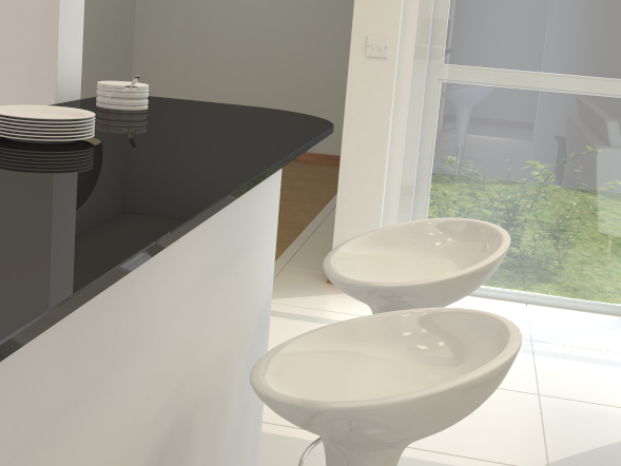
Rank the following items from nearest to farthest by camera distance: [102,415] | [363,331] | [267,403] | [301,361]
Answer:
[102,415] < [267,403] < [301,361] < [363,331]

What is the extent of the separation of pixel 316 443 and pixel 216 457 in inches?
19.2

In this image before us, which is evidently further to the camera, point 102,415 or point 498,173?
point 498,173

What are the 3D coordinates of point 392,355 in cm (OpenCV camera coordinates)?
(15, 22, 174)

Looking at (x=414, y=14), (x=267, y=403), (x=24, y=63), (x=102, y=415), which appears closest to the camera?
(x=102, y=415)

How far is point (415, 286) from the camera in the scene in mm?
2089

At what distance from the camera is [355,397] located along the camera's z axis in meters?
1.55

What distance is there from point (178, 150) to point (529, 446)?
2.19 metres

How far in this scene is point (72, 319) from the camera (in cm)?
119

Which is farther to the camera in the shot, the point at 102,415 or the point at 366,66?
the point at 366,66

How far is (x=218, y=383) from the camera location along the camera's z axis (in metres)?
2.01

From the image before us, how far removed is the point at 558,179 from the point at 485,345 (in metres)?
3.67

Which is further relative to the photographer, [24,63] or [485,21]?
[485,21]

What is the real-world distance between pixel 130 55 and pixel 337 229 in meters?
5.07

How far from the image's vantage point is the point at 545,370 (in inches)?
169

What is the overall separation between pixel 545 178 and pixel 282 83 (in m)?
4.69

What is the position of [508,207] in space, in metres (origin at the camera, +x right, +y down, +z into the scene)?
(1.09, -0.15, 5.20)

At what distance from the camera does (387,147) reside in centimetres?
510

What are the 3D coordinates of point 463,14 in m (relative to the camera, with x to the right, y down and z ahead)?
(0.83, -1.18, 5.03)

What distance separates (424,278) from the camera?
2.29m

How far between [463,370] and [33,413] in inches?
30.8

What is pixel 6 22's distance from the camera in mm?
2432

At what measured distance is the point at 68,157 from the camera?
1.67 meters
